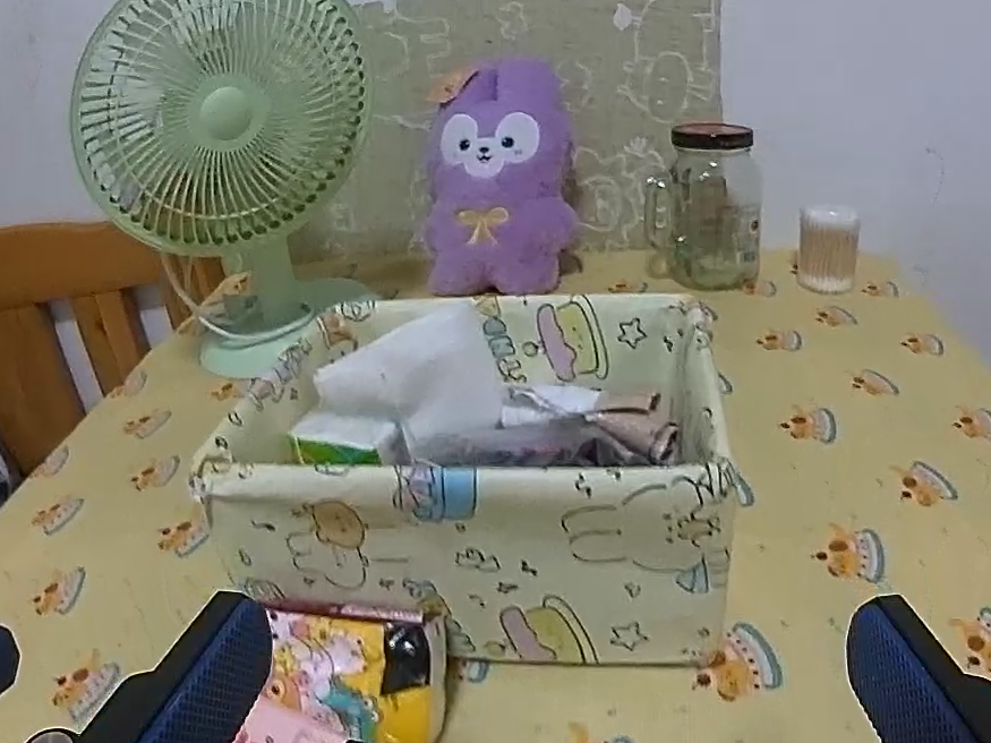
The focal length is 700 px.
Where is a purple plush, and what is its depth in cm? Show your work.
Pixel: (503, 138)
Opposite edges: (429, 178), (564, 175)
Size in pixels = sqrt((564 - 429)**2 + (178 - 175)**2) = 135 px
True size ~ 12.2 cm
Depth = focal length * true size / size in pixels = 700 * 12.2 / 135 = 63.3 cm
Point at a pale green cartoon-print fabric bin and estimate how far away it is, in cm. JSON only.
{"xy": [540, 563], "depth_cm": 23.6}
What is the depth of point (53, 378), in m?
0.791
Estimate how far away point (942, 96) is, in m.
0.604
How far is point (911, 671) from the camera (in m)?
0.085
